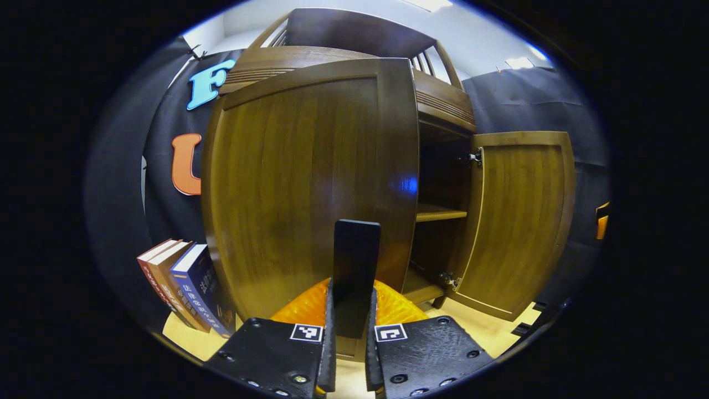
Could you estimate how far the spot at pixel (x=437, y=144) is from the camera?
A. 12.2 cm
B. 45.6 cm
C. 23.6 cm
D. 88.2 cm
B. 45.6 cm
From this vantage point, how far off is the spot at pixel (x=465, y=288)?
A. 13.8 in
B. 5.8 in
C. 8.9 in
A. 13.8 in
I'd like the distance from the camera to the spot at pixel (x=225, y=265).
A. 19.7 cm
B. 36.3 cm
A. 19.7 cm
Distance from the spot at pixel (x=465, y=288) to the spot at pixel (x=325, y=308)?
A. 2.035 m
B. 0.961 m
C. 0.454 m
C. 0.454 m
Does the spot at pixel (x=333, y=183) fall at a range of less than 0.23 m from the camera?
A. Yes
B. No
A. Yes
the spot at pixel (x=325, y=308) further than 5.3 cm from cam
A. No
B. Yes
B. Yes
